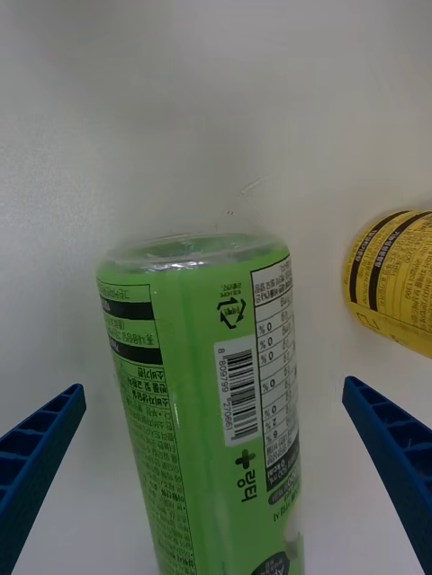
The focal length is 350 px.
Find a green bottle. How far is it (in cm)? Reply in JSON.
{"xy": [207, 394], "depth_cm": 9.8}
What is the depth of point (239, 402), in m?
0.10
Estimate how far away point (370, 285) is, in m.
0.16
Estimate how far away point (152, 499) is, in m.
0.12
